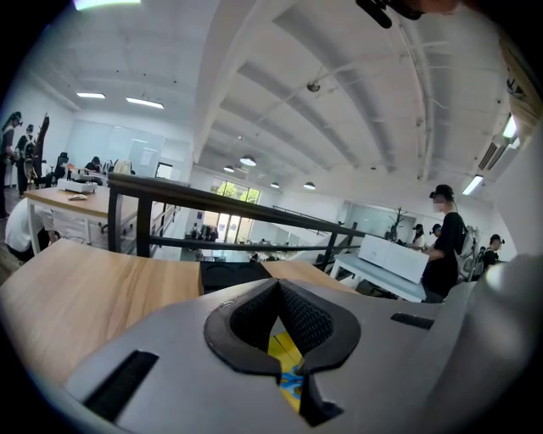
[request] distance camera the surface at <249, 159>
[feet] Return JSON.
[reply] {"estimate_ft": 12}
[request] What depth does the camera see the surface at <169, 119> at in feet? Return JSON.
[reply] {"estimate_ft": 10}
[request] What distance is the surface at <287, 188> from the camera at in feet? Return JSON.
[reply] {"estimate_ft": 25}
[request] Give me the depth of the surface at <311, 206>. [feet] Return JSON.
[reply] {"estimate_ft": 22}
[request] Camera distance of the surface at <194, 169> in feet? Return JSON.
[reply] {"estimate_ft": 18}
